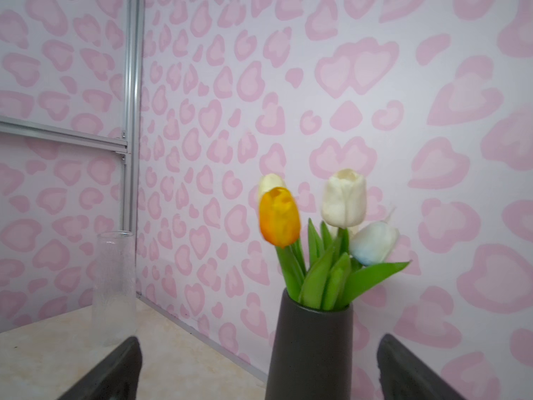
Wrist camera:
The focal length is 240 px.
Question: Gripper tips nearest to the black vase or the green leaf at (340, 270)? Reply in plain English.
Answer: Between the black vase and the green leaf at (340, 270), the closer to the fingers is the green leaf.

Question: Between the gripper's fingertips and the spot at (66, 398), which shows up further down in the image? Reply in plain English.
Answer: The spot at (66, 398) is further down in the image.

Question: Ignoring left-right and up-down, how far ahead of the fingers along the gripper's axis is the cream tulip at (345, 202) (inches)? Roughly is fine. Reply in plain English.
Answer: For the fingertips to be even with the cream tulip at (345, 202), the arm must advance 4 inches.

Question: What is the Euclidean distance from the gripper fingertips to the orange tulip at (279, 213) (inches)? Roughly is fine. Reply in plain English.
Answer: The straight-line distance between the gripper tips and the orange tulip at (279, 213) is 4 inches.

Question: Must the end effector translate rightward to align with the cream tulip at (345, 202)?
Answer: yes

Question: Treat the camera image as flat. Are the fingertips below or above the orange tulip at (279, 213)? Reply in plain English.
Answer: In the camera image, the fingertips are below the orange tulip at (279, 213).

